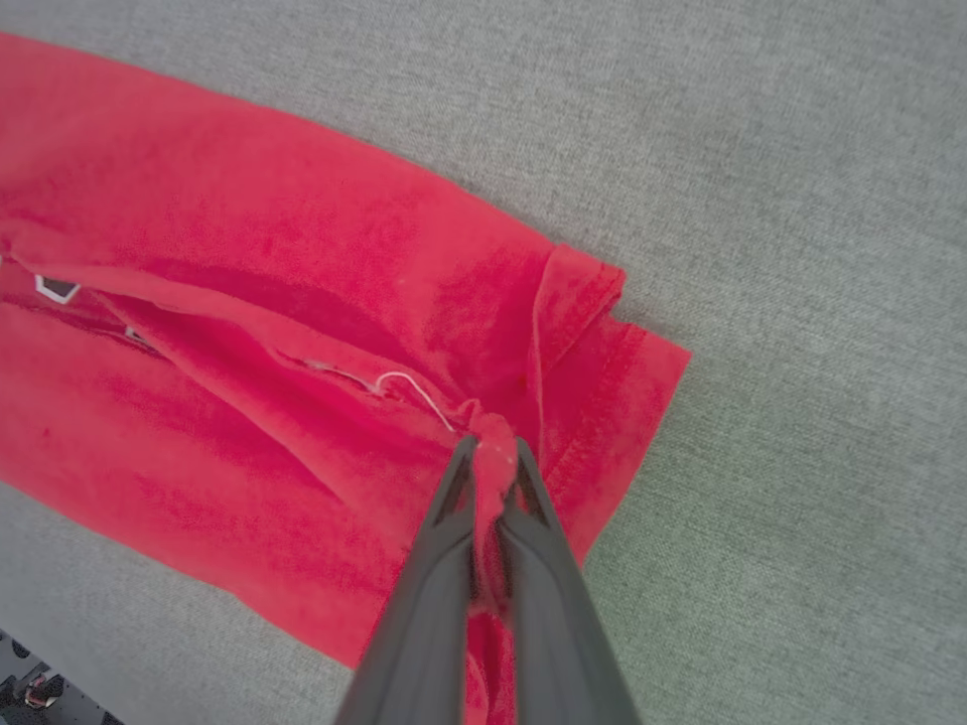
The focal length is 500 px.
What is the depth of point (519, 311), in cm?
13.0
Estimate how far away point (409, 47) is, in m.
0.153
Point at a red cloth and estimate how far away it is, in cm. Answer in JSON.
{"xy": [367, 323], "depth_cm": 14.2}
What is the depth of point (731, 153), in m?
0.134
